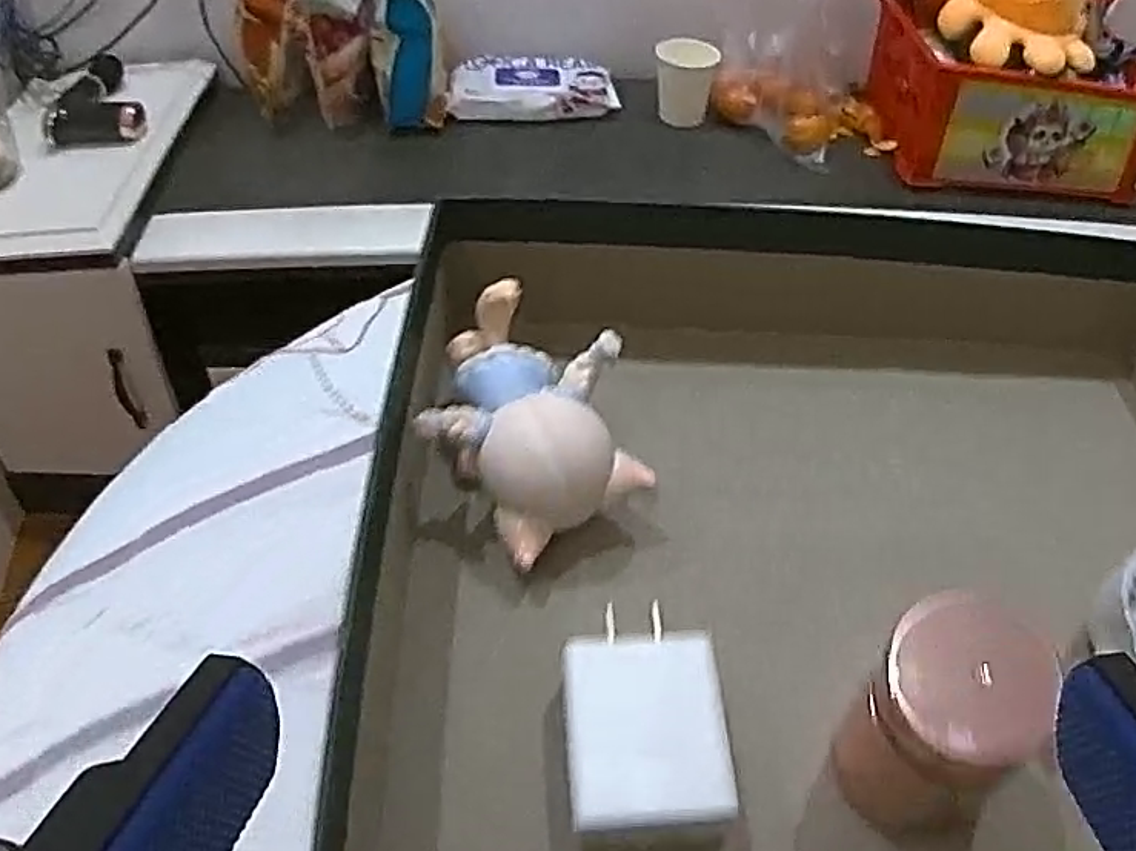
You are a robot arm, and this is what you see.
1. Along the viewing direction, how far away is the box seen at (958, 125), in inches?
Estimated at 39.1 inches.
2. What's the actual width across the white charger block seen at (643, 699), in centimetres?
It measures about 3.9 centimetres.
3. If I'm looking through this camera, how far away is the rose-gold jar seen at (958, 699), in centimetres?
I'd say 20.0 centimetres.
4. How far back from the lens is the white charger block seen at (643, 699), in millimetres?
About 228 millimetres from the camera.
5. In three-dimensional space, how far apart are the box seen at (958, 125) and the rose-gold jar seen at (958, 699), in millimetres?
Best guess: 914 millimetres.
